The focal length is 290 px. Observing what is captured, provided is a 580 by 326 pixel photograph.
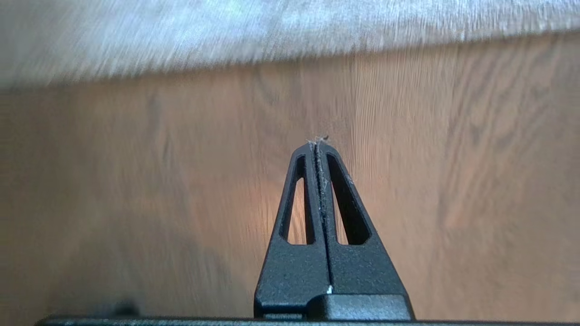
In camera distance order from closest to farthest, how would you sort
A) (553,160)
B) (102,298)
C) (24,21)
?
(24,21) → (553,160) → (102,298)

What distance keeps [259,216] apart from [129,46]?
0.278 meters

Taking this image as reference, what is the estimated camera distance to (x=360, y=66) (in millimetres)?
351

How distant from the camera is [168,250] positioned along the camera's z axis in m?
0.464

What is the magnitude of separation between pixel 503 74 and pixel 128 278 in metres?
0.635

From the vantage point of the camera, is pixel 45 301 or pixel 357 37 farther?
pixel 45 301

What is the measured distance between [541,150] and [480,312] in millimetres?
308

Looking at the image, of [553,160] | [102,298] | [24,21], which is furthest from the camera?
[102,298]

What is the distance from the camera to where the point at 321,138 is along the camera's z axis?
38.9 centimetres

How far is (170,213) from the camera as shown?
1.436 ft

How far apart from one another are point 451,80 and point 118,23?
0.400 metres

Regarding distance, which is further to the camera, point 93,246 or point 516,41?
point 93,246

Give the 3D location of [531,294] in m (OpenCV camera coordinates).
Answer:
(0.416, 0.228, 0.499)

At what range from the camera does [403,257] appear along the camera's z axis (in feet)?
1.512

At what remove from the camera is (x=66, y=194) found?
1.400 ft

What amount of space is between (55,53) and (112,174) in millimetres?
167

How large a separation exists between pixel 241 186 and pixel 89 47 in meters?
0.251

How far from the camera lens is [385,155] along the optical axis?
1.294 feet

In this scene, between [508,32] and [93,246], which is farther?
[93,246]

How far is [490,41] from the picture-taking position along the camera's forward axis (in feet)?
1.110

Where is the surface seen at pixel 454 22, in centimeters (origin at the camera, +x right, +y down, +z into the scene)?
(18.2, -15.8, 32.2)

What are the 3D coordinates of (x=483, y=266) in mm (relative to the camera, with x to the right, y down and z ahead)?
(313, 167, 469)

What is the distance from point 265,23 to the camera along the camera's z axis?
327mm
